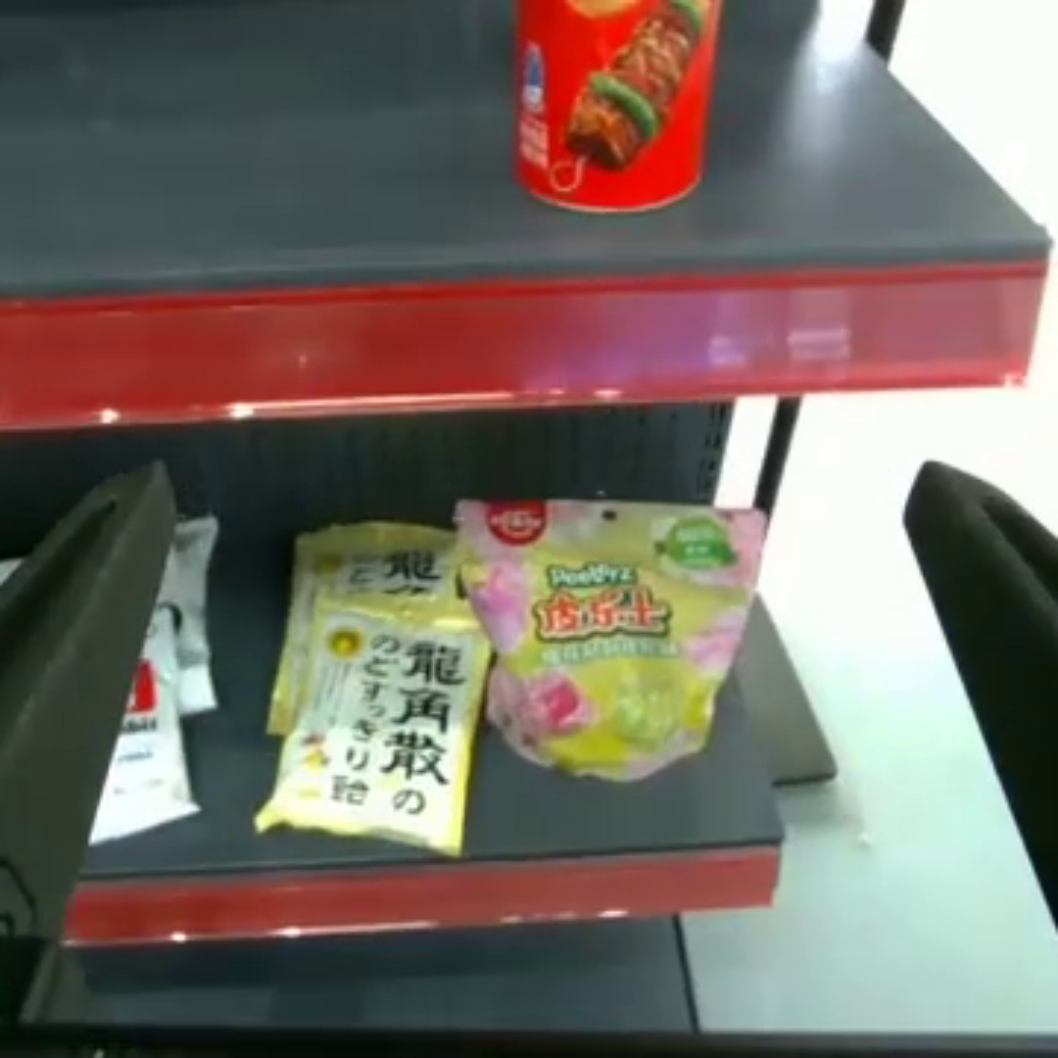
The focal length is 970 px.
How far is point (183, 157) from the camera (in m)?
0.367
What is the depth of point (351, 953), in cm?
96.7
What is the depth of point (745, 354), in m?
0.309
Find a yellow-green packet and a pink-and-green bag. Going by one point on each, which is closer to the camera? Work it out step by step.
Yellow-green packet: at (392, 706), depth ≈ 66.1 cm
Pink-and-green bag: at (612, 636), depth ≈ 58.3 cm
Compare the depths: 58.3 < 66.1
Closer to the camera: pink-and-green bag
